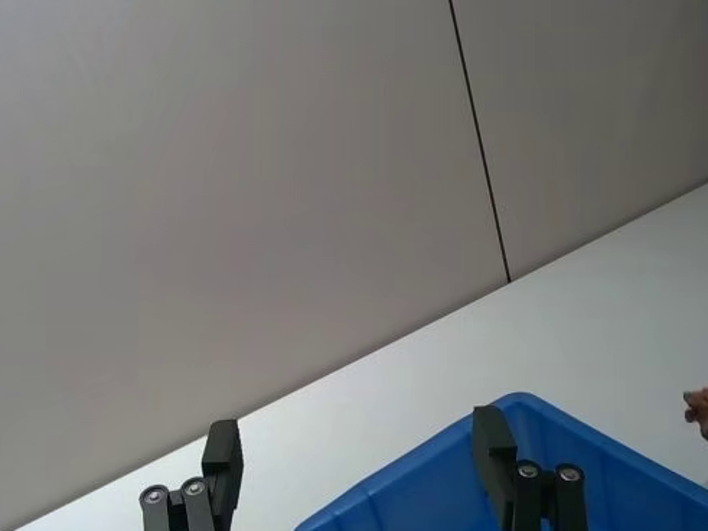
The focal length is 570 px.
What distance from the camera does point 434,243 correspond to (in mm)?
645

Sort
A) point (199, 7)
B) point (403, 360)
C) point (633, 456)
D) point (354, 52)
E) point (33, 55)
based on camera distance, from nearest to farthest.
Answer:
point (633, 456)
point (33, 55)
point (199, 7)
point (354, 52)
point (403, 360)

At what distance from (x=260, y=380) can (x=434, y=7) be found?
0.42 metres

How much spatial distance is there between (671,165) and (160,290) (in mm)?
668

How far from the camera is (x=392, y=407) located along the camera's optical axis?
0.53 metres

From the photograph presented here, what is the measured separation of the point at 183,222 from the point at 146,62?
144 millimetres

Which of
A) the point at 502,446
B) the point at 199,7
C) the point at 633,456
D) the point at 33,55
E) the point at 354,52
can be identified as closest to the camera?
the point at 502,446

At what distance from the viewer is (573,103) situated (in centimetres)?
67.9

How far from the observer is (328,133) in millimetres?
560

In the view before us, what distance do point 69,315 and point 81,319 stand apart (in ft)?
0.04

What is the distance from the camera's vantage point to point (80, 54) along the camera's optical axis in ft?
1.48

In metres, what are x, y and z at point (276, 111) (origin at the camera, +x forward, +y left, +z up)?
(0.533, 0.074, 0.146)

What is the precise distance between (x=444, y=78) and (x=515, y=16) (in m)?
0.11

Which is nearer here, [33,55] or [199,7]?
[33,55]

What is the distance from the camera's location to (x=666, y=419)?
1.392 feet

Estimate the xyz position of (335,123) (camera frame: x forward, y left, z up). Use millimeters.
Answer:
(561, 19, 142)

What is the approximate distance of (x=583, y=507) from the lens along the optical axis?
0.15 meters

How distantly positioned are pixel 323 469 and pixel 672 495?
0.27 metres

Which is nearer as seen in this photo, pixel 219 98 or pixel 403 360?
pixel 219 98

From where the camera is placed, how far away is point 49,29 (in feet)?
1.44

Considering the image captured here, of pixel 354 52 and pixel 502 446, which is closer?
pixel 502 446

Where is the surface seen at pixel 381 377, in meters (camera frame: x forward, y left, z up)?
(0.575, -0.027, -0.111)

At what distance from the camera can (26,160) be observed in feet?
1.49
